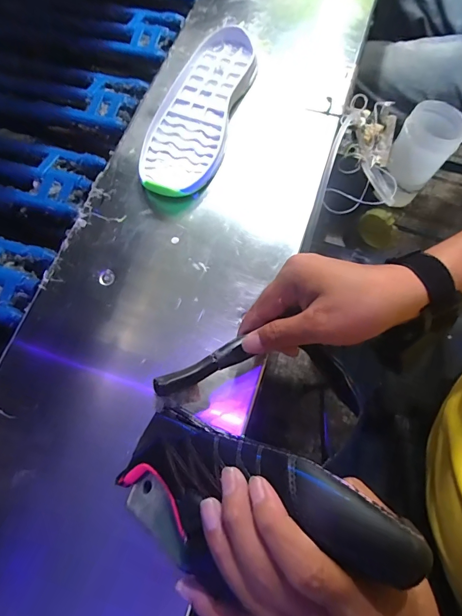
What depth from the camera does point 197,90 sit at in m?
0.447

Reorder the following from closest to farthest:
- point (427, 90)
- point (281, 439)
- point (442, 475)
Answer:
1. point (442, 475)
2. point (427, 90)
3. point (281, 439)

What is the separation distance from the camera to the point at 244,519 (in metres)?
0.203

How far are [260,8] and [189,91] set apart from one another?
180 mm

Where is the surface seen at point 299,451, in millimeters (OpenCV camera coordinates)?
(175, 368, 969)

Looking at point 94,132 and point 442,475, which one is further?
point 94,132

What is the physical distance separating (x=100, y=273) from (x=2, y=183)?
8.45 inches

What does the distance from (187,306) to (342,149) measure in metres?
0.305

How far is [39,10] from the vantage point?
22.25 inches

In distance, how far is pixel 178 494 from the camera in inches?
9.69

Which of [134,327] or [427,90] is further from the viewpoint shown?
[427,90]

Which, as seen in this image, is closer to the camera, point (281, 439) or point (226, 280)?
point (226, 280)

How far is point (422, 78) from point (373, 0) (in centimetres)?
18.9

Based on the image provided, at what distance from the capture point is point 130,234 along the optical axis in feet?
1.305

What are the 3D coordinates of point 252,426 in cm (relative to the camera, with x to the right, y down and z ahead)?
(5.7, 30.6, 98.0)

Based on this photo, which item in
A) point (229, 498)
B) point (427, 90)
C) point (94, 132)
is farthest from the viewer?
point (427, 90)

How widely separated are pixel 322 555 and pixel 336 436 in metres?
0.824

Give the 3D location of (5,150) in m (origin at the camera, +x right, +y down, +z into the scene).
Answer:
(-0.294, -0.206, 0.496)

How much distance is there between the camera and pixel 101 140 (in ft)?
1.634

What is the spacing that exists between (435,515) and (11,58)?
775mm

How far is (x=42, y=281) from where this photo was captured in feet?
1.277

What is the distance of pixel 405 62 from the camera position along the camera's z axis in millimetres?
641

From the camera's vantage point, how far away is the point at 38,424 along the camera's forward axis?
14.18 inches
